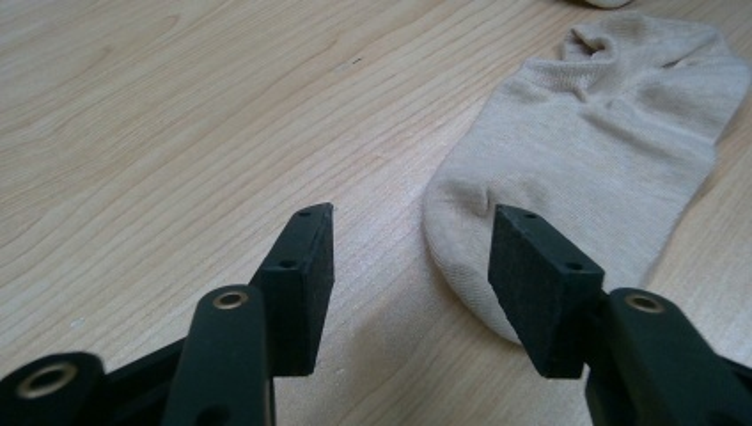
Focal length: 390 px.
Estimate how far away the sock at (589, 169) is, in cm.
15.3
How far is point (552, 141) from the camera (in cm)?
16.0
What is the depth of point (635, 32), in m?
0.184
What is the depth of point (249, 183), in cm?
16.1
